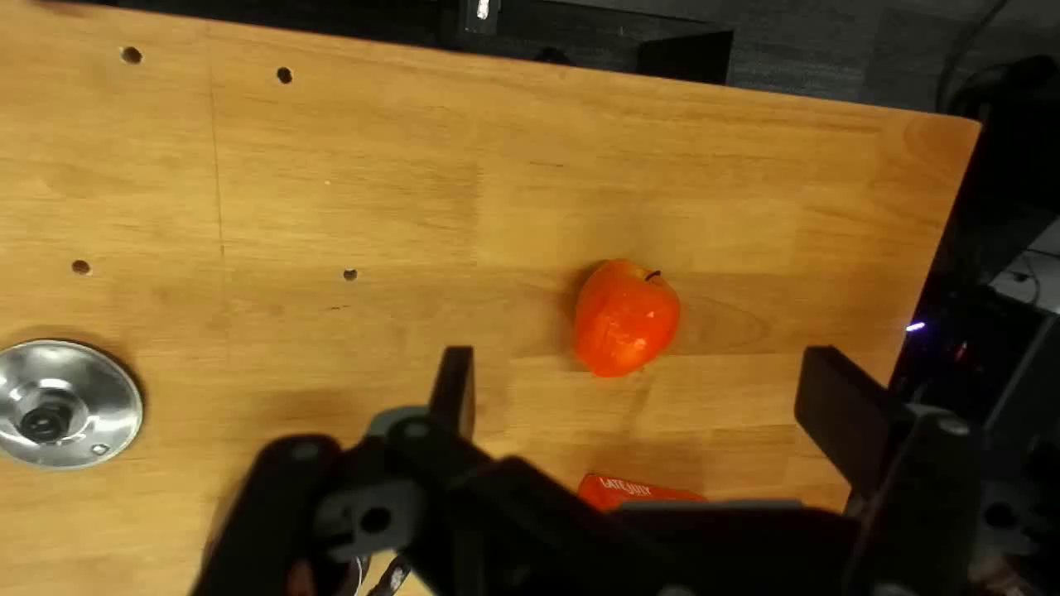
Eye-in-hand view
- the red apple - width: 7.5 centimeters
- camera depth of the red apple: 42.3 centimeters
